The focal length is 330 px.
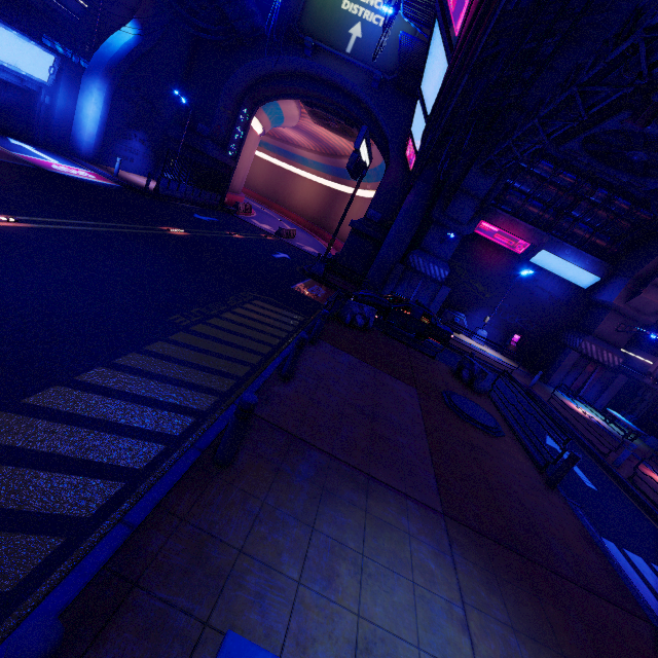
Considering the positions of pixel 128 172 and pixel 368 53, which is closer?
pixel 368 53

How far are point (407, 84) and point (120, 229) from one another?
807 inches

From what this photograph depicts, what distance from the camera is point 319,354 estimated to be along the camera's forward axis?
9242 mm

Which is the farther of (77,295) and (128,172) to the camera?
(128,172)

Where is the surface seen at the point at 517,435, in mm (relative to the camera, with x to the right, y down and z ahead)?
(5940, 3351, 10359)

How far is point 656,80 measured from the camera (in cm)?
1080

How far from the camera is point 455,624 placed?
12.6 ft

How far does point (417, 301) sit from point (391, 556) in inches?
525

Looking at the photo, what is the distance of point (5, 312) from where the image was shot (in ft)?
17.7

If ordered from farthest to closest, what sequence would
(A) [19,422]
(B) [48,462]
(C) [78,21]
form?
(C) [78,21]
(A) [19,422]
(B) [48,462]

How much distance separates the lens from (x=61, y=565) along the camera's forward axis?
288cm

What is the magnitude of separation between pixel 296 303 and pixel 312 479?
923cm

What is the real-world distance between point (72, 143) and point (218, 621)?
25662 mm

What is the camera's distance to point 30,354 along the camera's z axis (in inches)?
191

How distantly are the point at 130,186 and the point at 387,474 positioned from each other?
21344 millimetres

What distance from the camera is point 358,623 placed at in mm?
3367

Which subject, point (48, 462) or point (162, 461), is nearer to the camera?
point (48, 462)

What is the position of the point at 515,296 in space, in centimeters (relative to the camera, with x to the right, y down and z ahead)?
(1412, -245, 2489)

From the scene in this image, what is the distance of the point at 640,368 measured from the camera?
21.1 meters

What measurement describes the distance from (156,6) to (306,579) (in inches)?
1132

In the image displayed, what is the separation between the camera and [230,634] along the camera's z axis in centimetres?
221

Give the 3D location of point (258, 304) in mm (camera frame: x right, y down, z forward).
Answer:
(-2408, -826, 11250)

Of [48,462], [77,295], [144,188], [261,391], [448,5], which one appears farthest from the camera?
[144,188]
